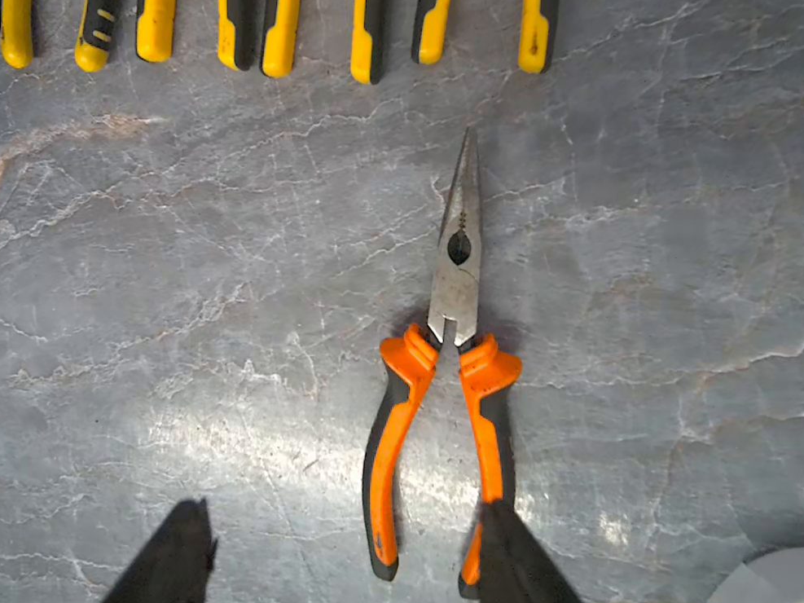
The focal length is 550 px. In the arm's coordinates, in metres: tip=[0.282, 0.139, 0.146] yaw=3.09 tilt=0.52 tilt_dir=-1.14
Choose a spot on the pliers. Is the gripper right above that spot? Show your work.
Pliers: pixel (410, 355)
Where the gripper would land: (415, 368)
Error right in the picture: about -0.002 m
Error up in the picture: about 0.003 m
Picture right, in the arm's axes = (cos(yaw), sin(yaw)) = (cos(3.09), sin(3.09)) = (-0.999, 0.052)
Picture up, in the arm's axes = (-sin(yaw), cos(yaw)) = (-0.052, -0.999)
Move = error right * picture right + error up * picture up = -0.002 * (-0.999, 0.052) + 0.003 * (-0.052, -0.999) = (0.002, -0.003) m
New position = tip + move = (0.282, 0.139) + (0.002, -0.003) = (0.284, 0.136) m
Length of the move = sqrt(0.002^2 + (-0.003)^2) = 0.004 m
Lined up (within 0.02 m)? 0.004 < 0.02, so yes
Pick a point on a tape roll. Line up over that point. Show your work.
Tape roll: pixel (796, 590)
Where the gripper would land: (415, 368)
Error right in the picture: about 0.124 m
Error up in the picture: about -0.061 m
Picture right, in the arm's axes = (cos(yaw), sin(yaw)) = (cos(3.09), sin(3.09)) = (-0.999, 0.052)
Picture up, in the arm's axes = (-sin(yaw), cos(yaw)) = (-0.052, -0.999)
Move = error right * picture right + error up * picture up = 0.124 * (-0.999, 0.052) + (-0.061) * (-0.052, -0.999) = (-0.121, 0.067) m
New position = tip + move = (0.282, 0.139) + (-0.121, 0.067) = (0.161, 0.206) m
Length of the move = sqrt((-0.121)^2 + 0.067^2) = 0.138 m
Lined up before the move (within 0.02 m)? 0.138 >= 0.02, so no
